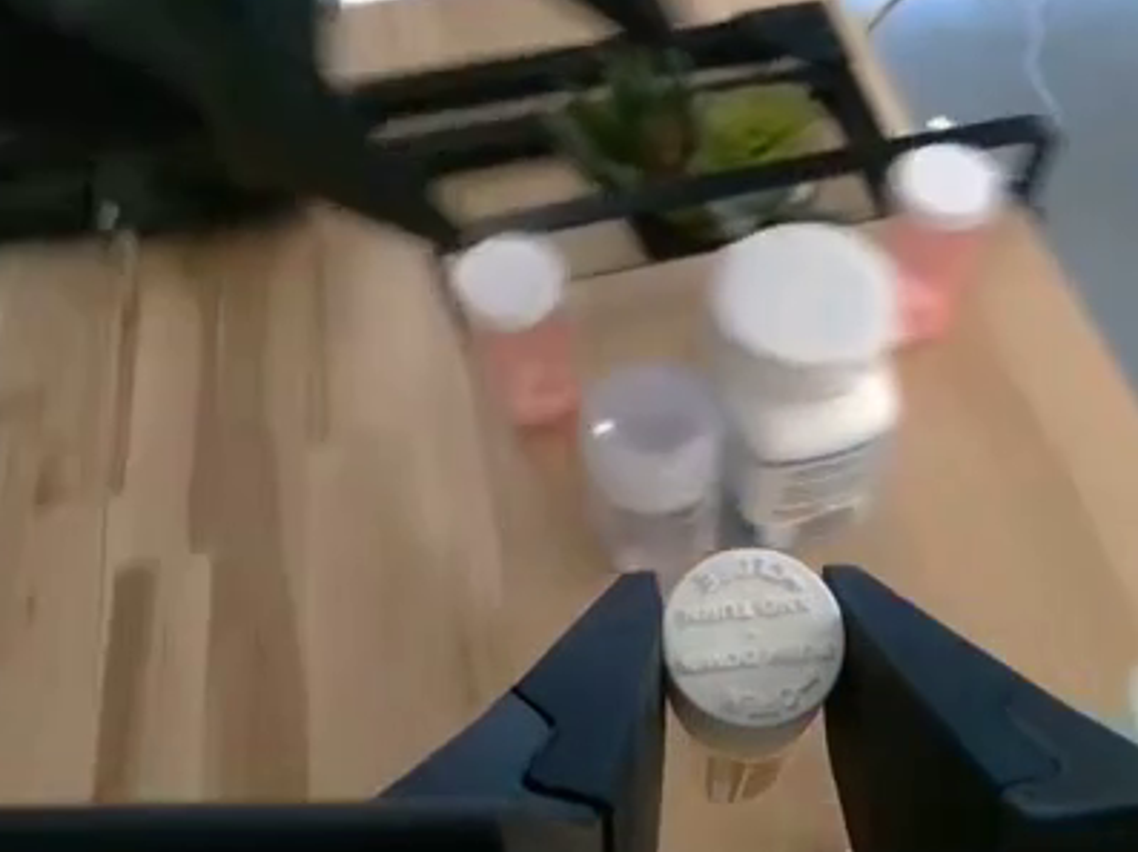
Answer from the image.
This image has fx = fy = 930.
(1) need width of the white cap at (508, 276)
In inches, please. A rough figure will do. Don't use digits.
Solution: One inch
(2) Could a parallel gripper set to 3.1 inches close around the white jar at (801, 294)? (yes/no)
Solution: Yes
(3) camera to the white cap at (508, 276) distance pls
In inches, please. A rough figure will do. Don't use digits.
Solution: Nine inches
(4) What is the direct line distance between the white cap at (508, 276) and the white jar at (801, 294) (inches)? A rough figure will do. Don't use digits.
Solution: Three inches
